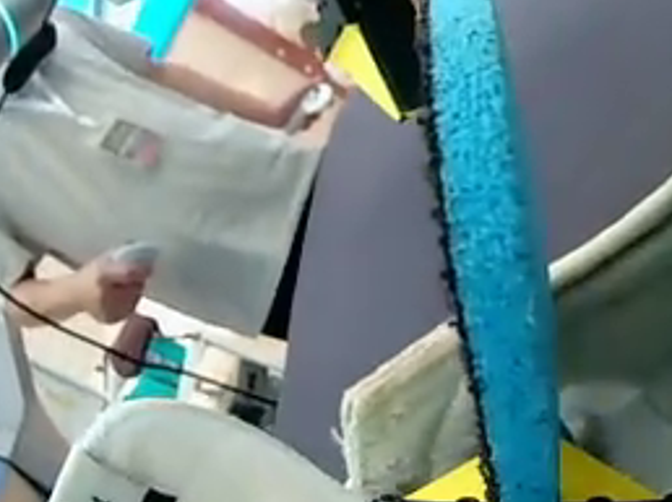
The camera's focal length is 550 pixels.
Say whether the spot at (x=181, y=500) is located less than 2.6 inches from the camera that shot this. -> no
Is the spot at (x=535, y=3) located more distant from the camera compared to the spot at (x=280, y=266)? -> no
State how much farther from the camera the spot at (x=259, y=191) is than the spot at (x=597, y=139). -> Estimated 24.1 inches.
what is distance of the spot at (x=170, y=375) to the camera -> About 78.0 inches from the camera.
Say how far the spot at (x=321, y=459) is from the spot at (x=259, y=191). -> Just about 20.8 inches.
